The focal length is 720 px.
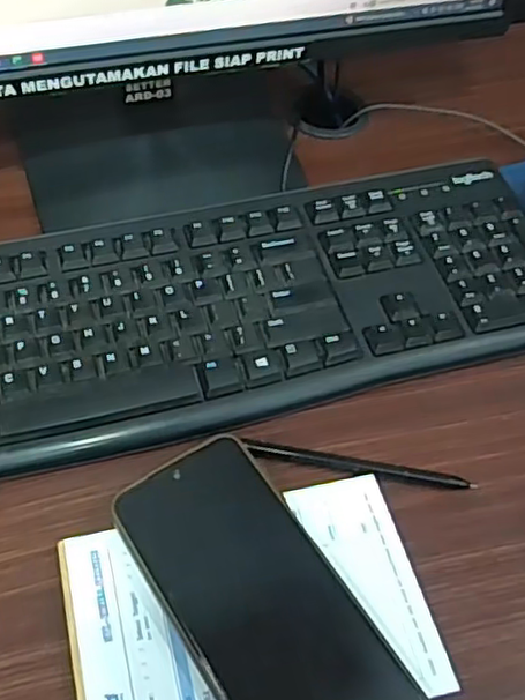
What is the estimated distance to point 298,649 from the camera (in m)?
0.333

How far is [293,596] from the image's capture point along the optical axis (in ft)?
1.126

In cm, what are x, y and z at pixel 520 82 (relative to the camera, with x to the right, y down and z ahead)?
(21.1, -22.2, 61.1)

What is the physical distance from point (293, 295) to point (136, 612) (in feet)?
0.656

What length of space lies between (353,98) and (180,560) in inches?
15.47

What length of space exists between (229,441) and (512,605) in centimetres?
16.0

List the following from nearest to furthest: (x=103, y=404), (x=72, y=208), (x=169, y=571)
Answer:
(x=169, y=571) → (x=103, y=404) → (x=72, y=208)

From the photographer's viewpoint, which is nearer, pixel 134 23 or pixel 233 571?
pixel 233 571

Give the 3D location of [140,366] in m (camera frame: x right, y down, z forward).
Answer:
(-0.070, 0.009, 0.398)

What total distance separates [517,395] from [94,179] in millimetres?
308

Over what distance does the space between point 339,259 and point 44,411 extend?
20.3cm

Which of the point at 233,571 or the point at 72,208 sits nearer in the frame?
the point at 233,571

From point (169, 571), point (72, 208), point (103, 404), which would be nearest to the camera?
point (169, 571)

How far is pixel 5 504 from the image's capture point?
36.3 centimetres

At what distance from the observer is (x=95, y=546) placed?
352 millimetres

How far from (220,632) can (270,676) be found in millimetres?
28

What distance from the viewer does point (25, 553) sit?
1.162 feet

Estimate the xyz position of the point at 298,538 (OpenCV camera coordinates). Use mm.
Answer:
(16, 92, 357)

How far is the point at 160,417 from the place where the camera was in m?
0.392

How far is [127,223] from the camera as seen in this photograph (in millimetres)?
453

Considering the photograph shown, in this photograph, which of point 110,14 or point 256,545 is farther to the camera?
point 110,14

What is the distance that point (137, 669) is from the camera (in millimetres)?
327

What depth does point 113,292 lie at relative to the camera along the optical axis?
42.1cm
